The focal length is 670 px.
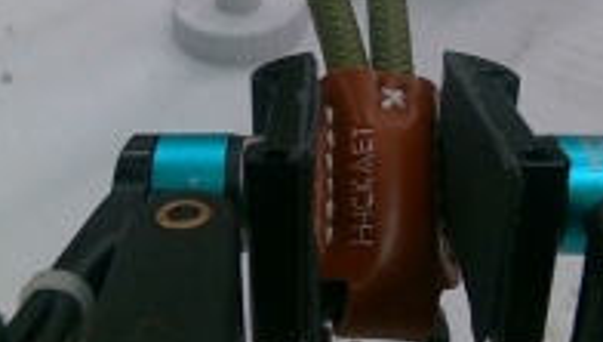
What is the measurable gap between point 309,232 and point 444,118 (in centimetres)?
3.4

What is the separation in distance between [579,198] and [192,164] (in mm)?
49

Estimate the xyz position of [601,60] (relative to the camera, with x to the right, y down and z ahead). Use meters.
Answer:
(0.130, -0.048, 0.282)

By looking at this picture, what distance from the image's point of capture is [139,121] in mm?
254

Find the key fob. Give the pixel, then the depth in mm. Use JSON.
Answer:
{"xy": [379, 204], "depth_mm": 98}

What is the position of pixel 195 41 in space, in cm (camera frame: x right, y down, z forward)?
(-4.4, -5.4, 27.4)

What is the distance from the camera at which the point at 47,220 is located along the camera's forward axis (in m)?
0.22

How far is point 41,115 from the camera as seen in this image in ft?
0.84

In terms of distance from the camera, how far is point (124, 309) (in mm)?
62

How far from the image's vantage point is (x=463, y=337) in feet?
0.65

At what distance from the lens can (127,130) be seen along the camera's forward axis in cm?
25.1

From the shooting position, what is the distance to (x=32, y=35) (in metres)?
0.29

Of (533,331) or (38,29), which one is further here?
(38,29)

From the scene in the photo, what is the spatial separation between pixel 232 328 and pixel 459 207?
45mm

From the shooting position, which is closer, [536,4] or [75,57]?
[75,57]

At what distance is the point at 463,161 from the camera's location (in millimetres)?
93

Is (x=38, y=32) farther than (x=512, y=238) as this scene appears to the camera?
Yes
